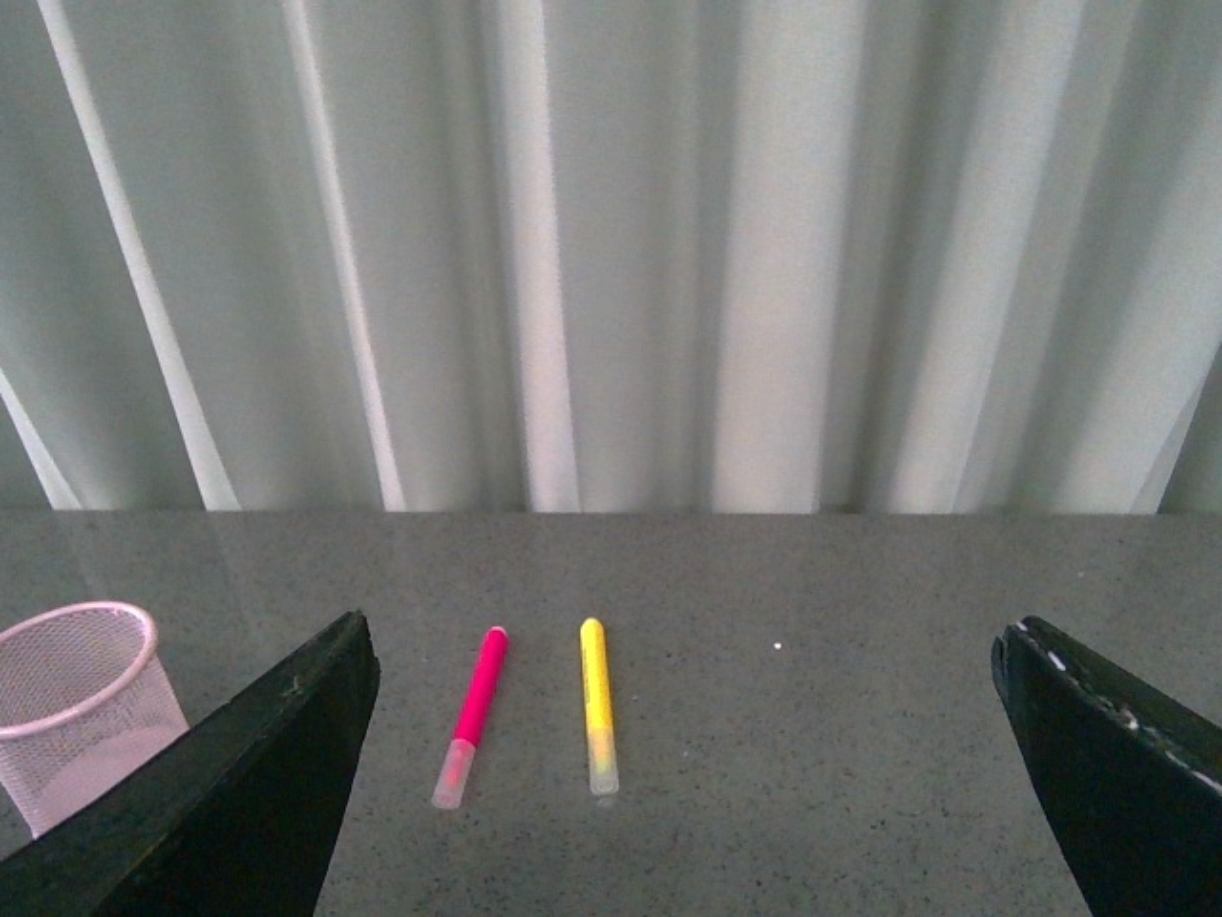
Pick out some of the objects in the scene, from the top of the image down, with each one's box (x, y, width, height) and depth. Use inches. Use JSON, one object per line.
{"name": "pink mesh basket", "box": [0, 602, 187, 235], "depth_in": 15.4}
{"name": "yellow marker", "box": [580, 619, 39, 178], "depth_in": 17.0}
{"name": "pink marker", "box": [432, 627, 76, 183], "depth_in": 16.5}

